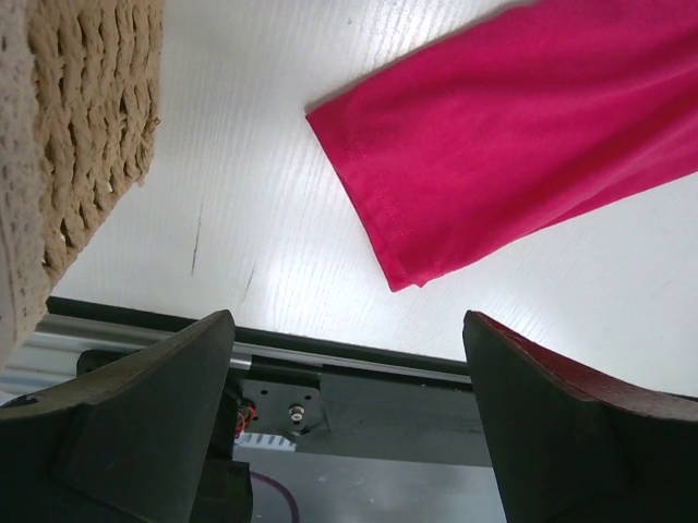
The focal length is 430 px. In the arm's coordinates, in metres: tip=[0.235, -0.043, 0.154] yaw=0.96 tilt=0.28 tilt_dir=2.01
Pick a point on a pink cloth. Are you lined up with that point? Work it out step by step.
Pink cloth: pixel (549, 113)
Where the gripper would land: (317, 159)
Error right in the picture: about 0.130 m
Error up in the picture: about 0.029 m
Picture right, in the arm's axes = (cos(yaw), sin(yaw)) = (cos(0.96), sin(0.96)) = (0.574, 0.819)
Picture up, in the arm's axes = (-sin(yaw), cos(yaw)) = (-0.819, 0.574)
Move = error right * picture right + error up * picture up = 0.130 * (0.574, 0.819) + 0.029 * (-0.819, 0.574) = (0.051, 0.123) m
Target = tip + move = (0.235, -0.043) + (0.051, 0.123) = (0.286, 0.080) m
Distance to move = sqrt(0.051^2 + 0.123^2) = 0.133 m
Lined up (within 0.02 m)? 0.133 >= 0.02, so no
